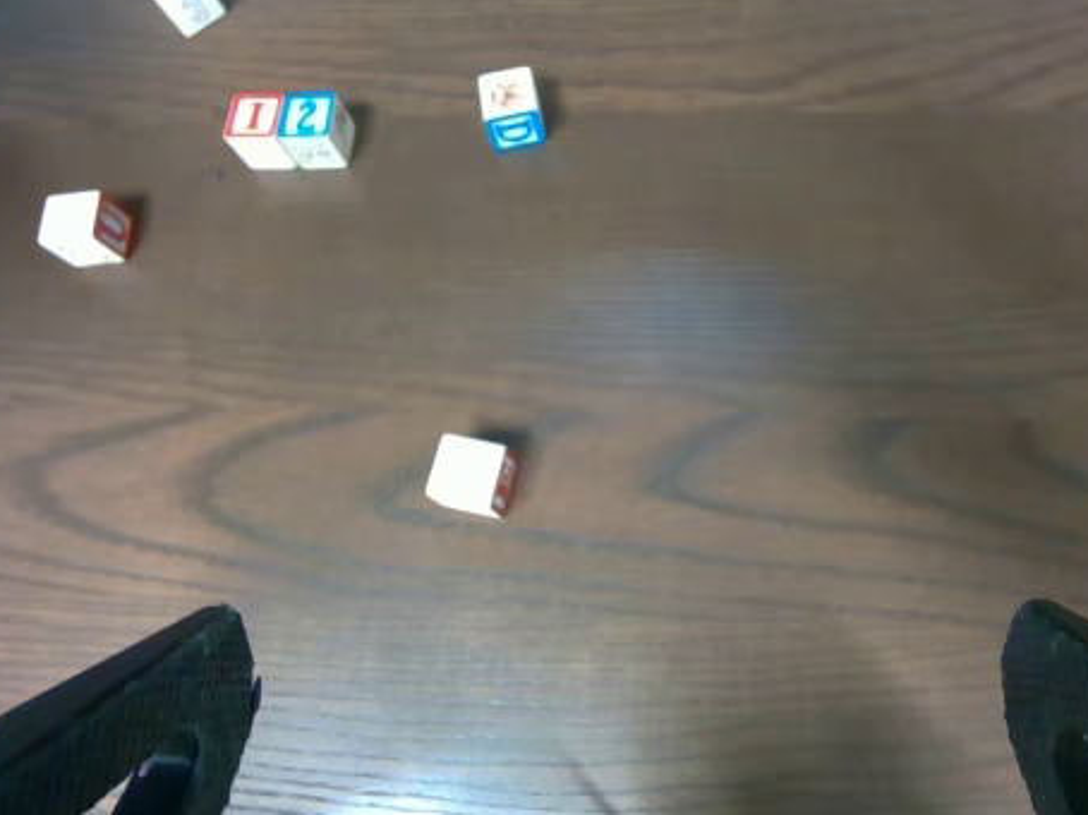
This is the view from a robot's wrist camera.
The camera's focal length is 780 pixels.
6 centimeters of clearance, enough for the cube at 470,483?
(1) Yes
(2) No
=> (1)
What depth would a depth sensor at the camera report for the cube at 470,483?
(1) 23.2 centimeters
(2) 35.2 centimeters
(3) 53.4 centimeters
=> (2)
